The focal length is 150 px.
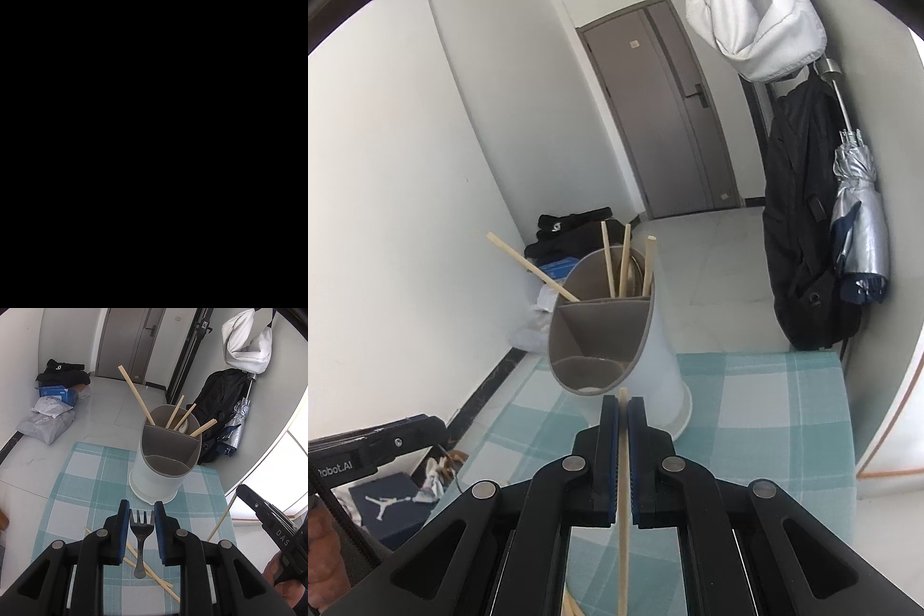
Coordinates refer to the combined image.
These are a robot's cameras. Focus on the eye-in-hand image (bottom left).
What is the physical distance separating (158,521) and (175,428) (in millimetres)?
219

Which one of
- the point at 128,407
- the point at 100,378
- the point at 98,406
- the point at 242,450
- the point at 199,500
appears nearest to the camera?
the point at 199,500

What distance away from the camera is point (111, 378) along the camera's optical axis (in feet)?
7.025

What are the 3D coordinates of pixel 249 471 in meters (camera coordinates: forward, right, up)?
(0.416, 0.322, -0.026)

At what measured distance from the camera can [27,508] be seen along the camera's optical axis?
1.661ft

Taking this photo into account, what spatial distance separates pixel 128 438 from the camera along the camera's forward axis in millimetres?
1119

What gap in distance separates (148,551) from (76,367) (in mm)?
1527

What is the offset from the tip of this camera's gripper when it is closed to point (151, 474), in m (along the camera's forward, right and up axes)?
(0.115, 0.008, 0.021)

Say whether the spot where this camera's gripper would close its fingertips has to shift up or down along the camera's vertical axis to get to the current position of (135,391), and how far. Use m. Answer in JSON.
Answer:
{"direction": "up", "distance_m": 0.157}

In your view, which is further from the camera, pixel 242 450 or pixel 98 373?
pixel 98 373

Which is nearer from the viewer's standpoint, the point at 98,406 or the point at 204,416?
the point at 204,416

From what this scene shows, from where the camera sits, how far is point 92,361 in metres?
1.833

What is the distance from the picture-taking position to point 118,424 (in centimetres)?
121.6

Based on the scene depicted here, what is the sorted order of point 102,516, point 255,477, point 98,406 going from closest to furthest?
1. point 102,516
2. point 255,477
3. point 98,406

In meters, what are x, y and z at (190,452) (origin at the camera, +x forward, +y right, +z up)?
(0.273, 0.069, 0.019)

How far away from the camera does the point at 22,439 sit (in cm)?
76.9

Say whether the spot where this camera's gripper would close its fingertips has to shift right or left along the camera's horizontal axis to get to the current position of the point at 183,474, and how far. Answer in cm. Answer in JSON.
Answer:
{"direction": "right", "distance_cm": 6.2}

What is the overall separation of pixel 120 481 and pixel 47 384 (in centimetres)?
109.7

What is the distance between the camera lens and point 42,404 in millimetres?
837

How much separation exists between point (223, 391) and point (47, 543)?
2.035 feet

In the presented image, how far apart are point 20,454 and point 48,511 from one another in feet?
2.832

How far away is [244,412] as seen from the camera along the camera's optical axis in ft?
1.401

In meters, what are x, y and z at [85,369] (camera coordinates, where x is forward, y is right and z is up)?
(1.748, -1.015, 1.467)

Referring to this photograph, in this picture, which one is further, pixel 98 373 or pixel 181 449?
pixel 98 373

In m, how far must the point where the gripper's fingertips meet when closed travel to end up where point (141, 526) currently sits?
0.020

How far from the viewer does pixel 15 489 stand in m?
0.535

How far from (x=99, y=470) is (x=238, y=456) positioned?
471 mm
